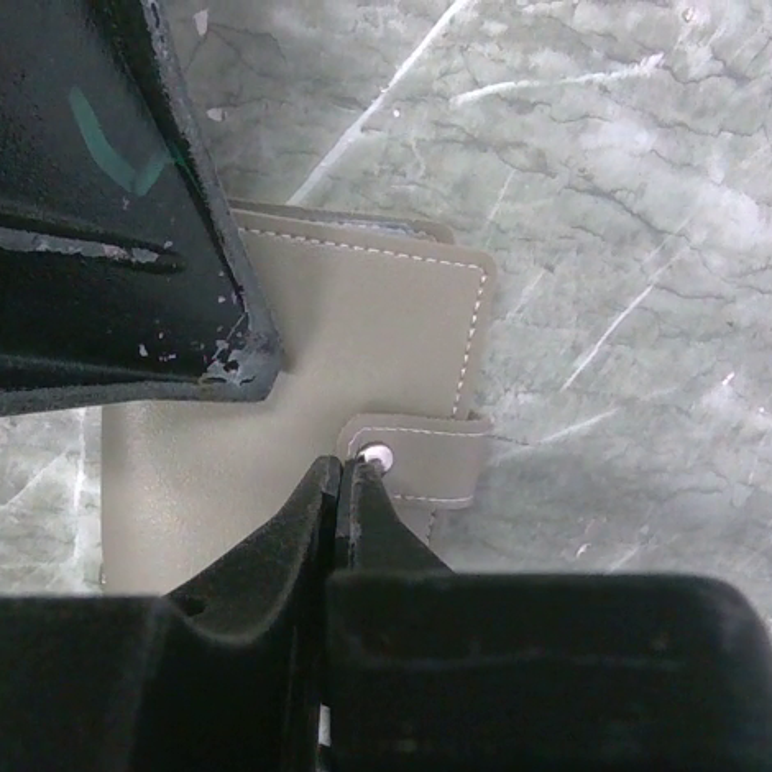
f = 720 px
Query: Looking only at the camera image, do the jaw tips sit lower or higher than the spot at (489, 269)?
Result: Lower.
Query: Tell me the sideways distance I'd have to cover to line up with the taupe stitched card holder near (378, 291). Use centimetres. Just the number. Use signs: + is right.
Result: 0.6
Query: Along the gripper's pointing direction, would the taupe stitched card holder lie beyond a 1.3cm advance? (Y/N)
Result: Y.
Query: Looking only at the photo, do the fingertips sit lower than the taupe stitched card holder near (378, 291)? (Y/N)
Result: Y.
